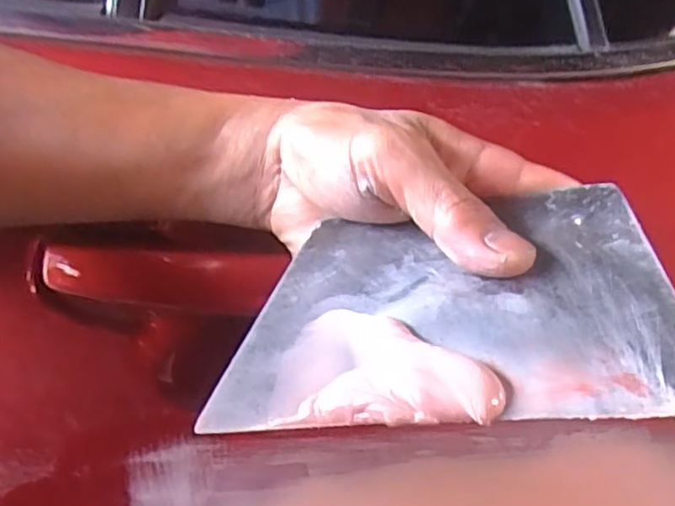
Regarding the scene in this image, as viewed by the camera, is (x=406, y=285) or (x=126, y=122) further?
(x=126, y=122)

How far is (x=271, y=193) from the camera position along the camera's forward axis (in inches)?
10.57

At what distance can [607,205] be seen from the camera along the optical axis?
0.677 ft

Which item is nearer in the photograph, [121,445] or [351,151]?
[351,151]

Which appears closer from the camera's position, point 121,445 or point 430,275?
point 430,275

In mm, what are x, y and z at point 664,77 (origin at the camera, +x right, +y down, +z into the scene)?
(172, -93, 316)

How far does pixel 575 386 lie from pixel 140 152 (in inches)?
7.38

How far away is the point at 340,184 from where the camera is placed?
8.72 inches

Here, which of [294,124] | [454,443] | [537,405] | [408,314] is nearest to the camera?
[537,405]

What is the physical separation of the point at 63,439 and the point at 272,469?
95 mm

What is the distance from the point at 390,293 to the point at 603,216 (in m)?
0.077

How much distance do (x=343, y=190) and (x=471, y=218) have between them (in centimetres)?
4.7

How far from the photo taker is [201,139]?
26.6 centimetres

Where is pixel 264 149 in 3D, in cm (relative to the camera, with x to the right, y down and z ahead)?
(-2.7, -4.0, 26.0)

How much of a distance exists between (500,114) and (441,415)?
187 millimetres

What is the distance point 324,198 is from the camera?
235 millimetres

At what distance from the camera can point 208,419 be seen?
0.189 meters

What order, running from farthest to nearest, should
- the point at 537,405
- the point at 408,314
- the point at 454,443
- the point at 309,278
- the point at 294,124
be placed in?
1. the point at 454,443
2. the point at 294,124
3. the point at 309,278
4. the point at 408,314
5. the point at 537,405

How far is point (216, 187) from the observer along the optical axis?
27.4 centimetres

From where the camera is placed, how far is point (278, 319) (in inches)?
8.43

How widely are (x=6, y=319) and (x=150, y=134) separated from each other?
0.388ft

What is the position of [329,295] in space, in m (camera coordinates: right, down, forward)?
(-0.002, 0.014, 0.216)

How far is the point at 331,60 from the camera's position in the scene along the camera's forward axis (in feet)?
1.064
